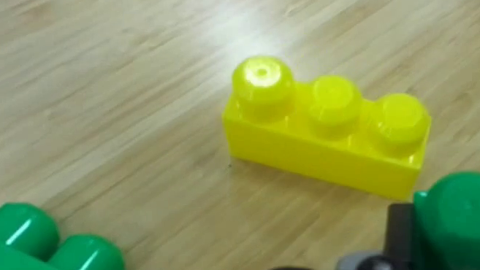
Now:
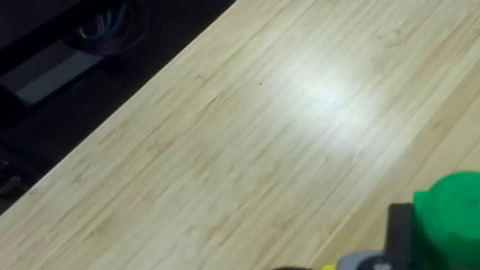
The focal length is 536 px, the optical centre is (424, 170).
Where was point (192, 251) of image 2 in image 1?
[125, 47]
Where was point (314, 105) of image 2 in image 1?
out of view
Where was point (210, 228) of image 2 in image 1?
[146, 33]
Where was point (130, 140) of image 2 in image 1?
out of view
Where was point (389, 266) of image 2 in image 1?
on the gripper
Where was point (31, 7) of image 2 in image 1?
out of view
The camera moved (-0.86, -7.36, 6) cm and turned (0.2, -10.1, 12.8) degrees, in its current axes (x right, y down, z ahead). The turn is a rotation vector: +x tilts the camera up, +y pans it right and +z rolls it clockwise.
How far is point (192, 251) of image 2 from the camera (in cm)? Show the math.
Same point in image 1: (125, 47)
Lens distortion: small
Corrected for the turn = (125, 47) rotated by (-0.2, 10.1, -12.8) degrees = (221, 112)
Shift in y = 112 - 251 = -139 px
Pixels from centre = 112 - 170 = -58 px
Depth = (focal length * move down - pixels from centre * move ahead) / shift = (536 * (-7.36) - (-58) * 6) / (-139) = (-3944.96 - (-348)) / (-139) = -3596.96 / (-139) = 25.9 cm
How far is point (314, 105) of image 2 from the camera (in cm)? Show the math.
Same point in image 1: out of view, so can't triangulate
Depth by eye: about 29.4 cm
